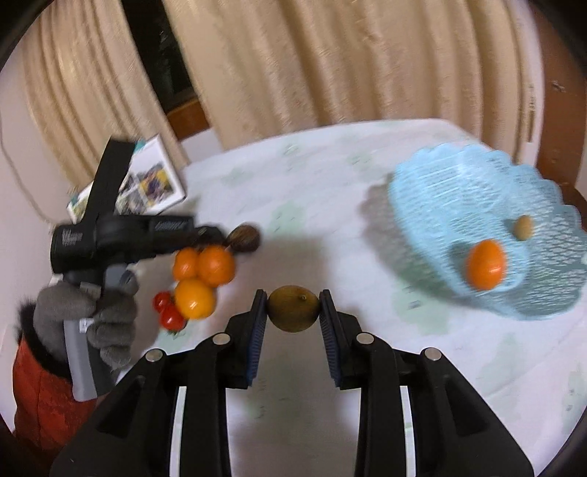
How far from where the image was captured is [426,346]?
0.414ft

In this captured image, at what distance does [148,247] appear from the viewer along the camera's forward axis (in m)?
0.138

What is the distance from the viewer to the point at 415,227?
0.542 ft

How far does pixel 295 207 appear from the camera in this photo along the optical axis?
281 millimetres

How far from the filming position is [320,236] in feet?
0.769

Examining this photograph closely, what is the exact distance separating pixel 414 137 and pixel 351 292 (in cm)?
34.8

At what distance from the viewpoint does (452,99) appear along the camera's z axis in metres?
0.490

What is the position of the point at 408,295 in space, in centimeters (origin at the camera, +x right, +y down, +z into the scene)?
(9.4, 4.4, 16.0)

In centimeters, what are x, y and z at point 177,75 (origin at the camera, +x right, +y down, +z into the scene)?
(-49.3, -71.4, 68.6)

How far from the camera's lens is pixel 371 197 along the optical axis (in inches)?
10.13

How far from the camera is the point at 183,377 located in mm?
63

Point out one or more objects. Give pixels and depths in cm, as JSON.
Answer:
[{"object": "greenish-brown fruit", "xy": [292, 308], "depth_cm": 11.3}, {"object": "blue basket", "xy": [433, 206], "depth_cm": 19.9}]

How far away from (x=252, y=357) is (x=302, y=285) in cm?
12.3

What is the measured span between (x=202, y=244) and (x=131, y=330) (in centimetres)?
12.2

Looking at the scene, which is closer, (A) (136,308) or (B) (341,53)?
(A) (136,308)

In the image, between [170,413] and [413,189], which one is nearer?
[170,413]

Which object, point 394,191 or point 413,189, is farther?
point 413,189

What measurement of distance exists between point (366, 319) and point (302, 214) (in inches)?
5.92
